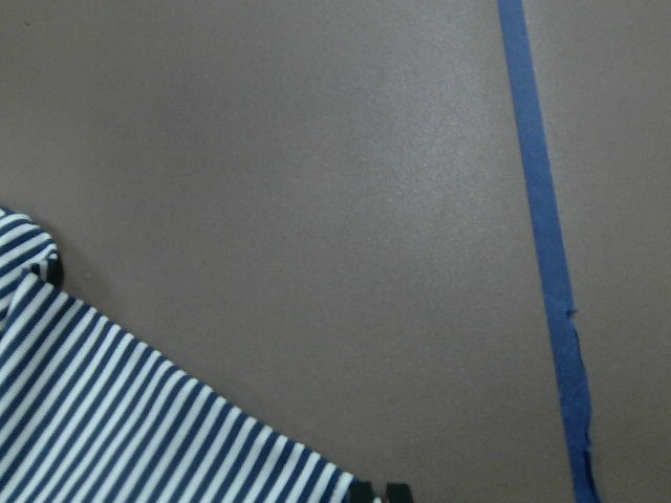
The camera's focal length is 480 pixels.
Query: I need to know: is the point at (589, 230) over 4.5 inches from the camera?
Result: Yes.
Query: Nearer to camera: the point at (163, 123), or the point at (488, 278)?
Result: In the comparison between the point at (163, 123) and the point at (488, 278), the closer to the camera is the point at (488, 278).
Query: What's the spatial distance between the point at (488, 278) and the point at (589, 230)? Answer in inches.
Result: Taking depth into account, the point at (488, 278) and the point at (589, 230) are 1.6 inches apart.
